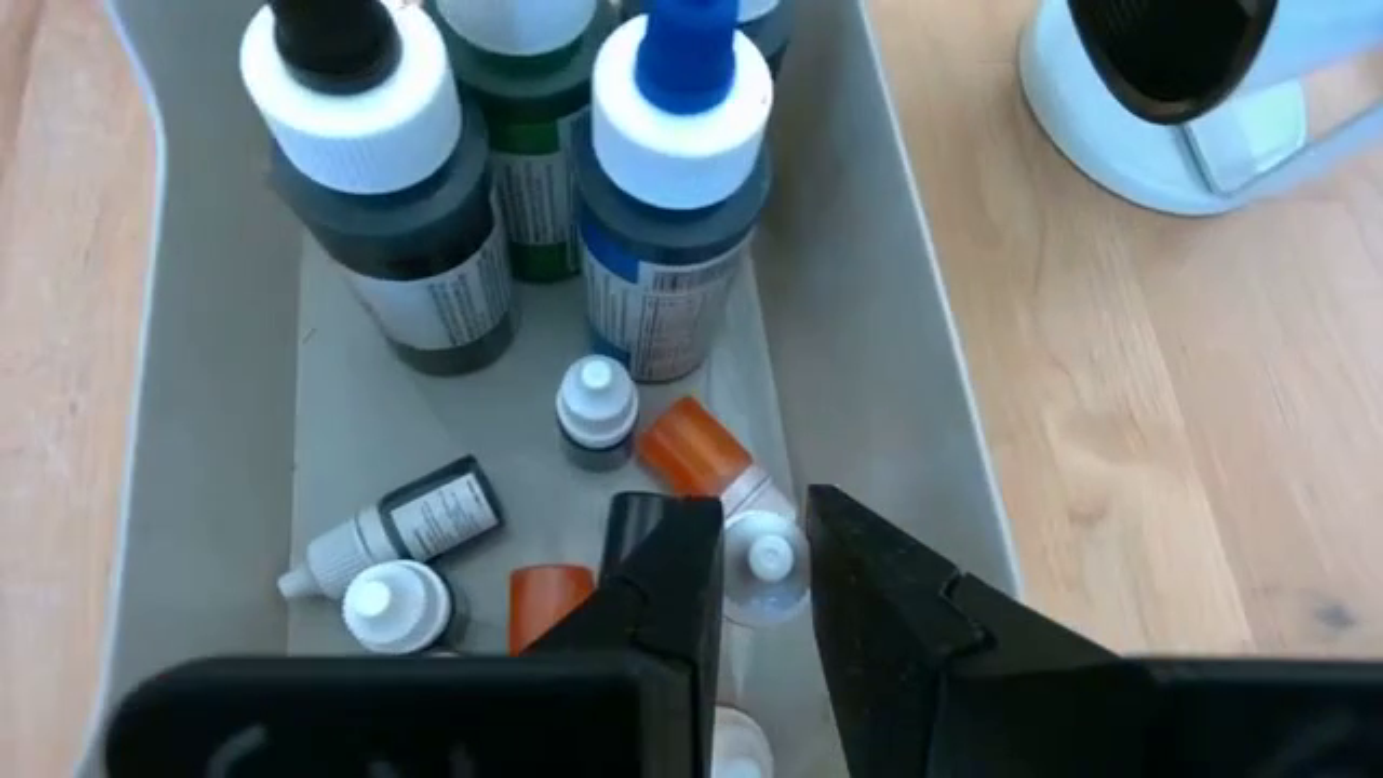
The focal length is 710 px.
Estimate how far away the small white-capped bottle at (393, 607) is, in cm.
12.5
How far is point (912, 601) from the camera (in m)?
0.069
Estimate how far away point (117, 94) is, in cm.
19.6
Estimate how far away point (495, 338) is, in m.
0.173
